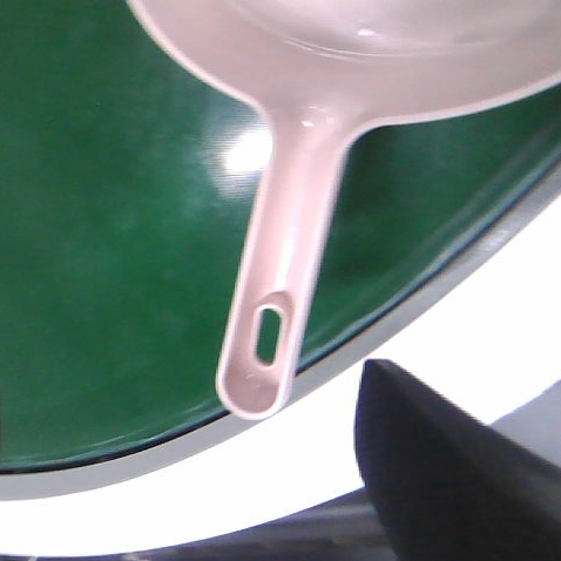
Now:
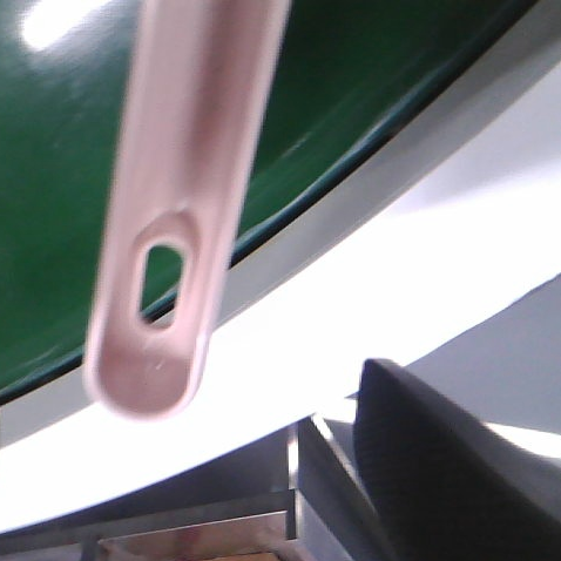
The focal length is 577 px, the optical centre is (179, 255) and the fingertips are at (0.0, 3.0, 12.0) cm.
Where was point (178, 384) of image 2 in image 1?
[271, 398]
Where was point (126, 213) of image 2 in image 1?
[248, 283]
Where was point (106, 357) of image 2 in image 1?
[231, 372]
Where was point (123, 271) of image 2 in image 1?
[245, 319]
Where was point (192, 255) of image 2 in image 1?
[287, 318]
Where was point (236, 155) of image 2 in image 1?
[305, 261]
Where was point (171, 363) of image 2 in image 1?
[269, 386]
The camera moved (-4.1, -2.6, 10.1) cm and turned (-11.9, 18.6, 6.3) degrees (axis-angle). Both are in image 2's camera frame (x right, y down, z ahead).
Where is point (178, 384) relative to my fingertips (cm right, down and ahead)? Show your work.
In image 1: (271, 398)
Lens distortion: small
Corrected for the turn = (271, 398) rotated by (11.9, -18.6, -6.3) degrees = (90, 274)
Shift in y = 274 - 384 = -110 px
Pixels from centre = 274 - 255 = 19 px
Depth = (focal length × move down - pixels from centre × move ahead) / shift = (577 × (-2.6) - 19 × 10.1) / (-110) = (-1500.2 - 191.9) / (-110) = -1692.1 / (-110) = 15.4 cm
Right of the camera = (x - centre x) × depth / focal length = (178 - 179) × 15.4 / 577 = 0.0 cm
Down from the camera = (y - centre y) × depth / focal length = (384 - 255) × 15.4 / 577 = 3.4 cm
Offset = (right, down, depth) - fingertips = (0.0, 3.4, 15.4) - (0.0, 3.0, 12.0) = (0.0, 0.4, 3.4) cm
Between the fingers? no
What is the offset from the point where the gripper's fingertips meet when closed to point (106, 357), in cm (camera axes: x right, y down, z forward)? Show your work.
In image 1: (231, 372)
Lens distortion: small
Corrected for the turn = (231, 372) rotated by (11.9, -18.6, -6.3) degrees = (48, 255)
Shift in y = 255 - 357 = -102 px
Pixels from centre = 255 - 255 = 0 px
Depth = (focal length × move down - pixels from centre × move ahead) / shift = (577 × (-2.6) - 0 × 10.1) / (-102) = (-1500.2 - 0) / (-102) = -1500.2 / (-102) = 14.7 cm
Right of the camera = (x - centre x) × depth / focal length = (106 - 179) × 14.7 / 577 = -1.9 cm
Down from the camera = (y - centre y) × depth / focal length = (357 - 255) × 14.7 / 577 = 2.6 cm
Offset = (right, down, depth) - fingertips = (-1.9, 2.6, 14.7) - (0.0, 3.0, 12.0) = (-1.9, -0.4, 2.7) cm
Between the fingers? no
